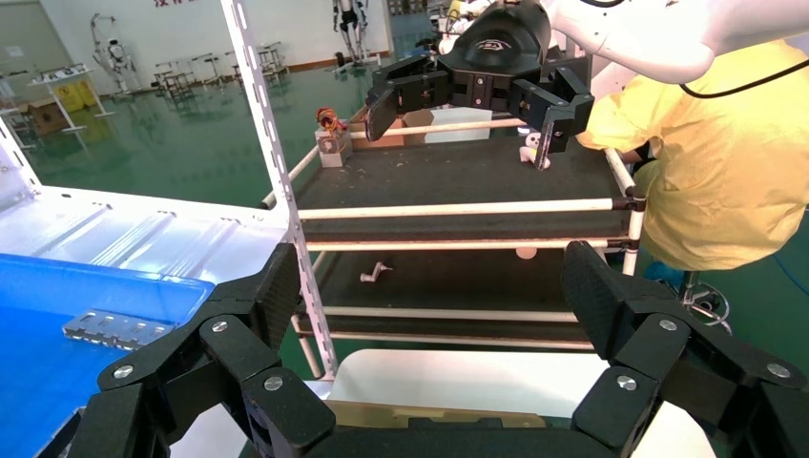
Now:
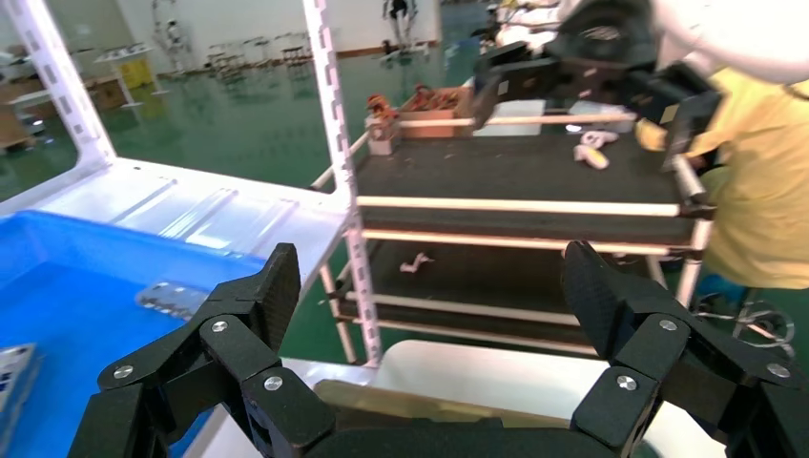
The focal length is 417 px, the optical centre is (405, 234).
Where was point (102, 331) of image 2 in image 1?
[24, 368]
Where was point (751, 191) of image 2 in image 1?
[679, 181]
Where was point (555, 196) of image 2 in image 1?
[501, 197]
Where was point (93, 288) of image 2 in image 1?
[14, 324]
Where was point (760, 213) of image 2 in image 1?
[690, 201]
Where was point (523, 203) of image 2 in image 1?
[470, 206]
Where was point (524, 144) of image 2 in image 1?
[473, 149]
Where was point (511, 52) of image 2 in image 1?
[410, 66]
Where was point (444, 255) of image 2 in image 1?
[401, 262]
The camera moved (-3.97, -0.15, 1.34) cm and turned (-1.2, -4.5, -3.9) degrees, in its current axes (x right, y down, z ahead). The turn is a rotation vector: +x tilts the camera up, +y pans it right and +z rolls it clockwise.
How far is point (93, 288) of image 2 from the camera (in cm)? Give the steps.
Match in image 1: (14, 324)
Lens distortion: small
With the camera's turn undone = (14, 324) rotated by (1.2, 4.5, 3.9) degrees = (68, 285)
Parallax in x = 68 - 93 = -25 px
Pixels from centre = 68 - 405 = -337 px
Depth = (focal length * move right - pixels from centre * move ahead) / parallax = (417 * (-3.97) - (-337) * 1.34) / (-25) = (-1655.49 - (-451.58)) / (-25) = -1203.91 / (-25) = 48.2 cm
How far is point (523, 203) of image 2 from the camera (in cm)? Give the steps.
Match in image 1: (470, 206)
Lens distortion: small
With the camera's turn undone = (470, 206) rotated by (1.2, 4.5, 3.9) degrees = (506, 202)
Parallax in x = 506 - 523 = -17 px
Pixels from centre = 506 - 405 = 101 px
Depth = (focal length * move right - pixels from centre * move ahead) / parallax = (417 * (-3.97) - 101 * 1.34) / (-17) = (-1655.49 - 135.34) / (-17) = -1790.83 / (-17) = 105.3 cm
